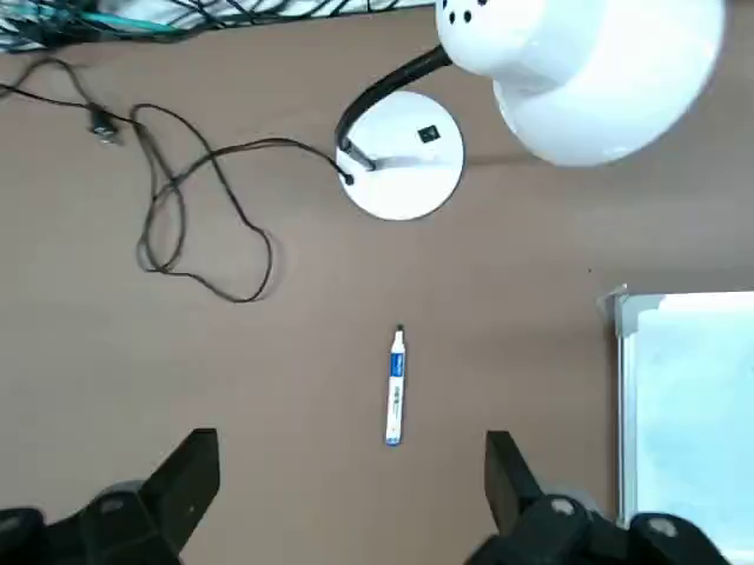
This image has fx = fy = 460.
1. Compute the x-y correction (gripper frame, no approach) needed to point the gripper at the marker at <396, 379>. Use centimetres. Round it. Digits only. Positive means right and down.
[+2, +10]
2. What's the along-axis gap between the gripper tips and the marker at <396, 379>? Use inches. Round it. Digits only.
14
